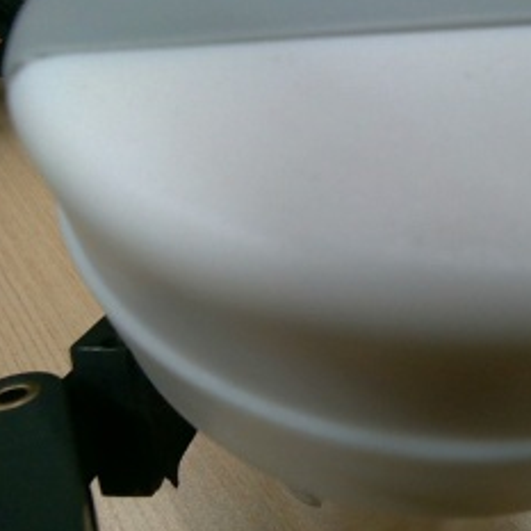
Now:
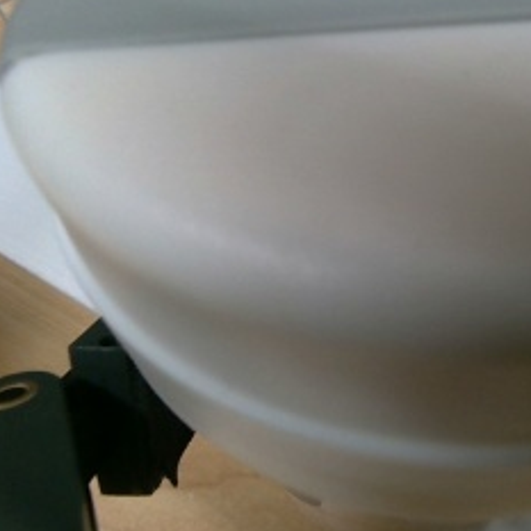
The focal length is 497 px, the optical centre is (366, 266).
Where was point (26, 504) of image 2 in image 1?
on the gripper
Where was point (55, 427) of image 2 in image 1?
on the gripper
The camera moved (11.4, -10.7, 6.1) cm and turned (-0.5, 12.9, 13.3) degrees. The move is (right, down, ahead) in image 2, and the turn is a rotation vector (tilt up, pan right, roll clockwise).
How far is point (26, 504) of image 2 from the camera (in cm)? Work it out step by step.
Same point in image 1: it moves with the camera, so can't triangulate
Estimated depth ≈ 4.9 cm
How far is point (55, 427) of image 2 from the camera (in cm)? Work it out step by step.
Same point in image 1: it moves with the camera, so can't triangulate
Estimated depth ≈ 5.9 cm
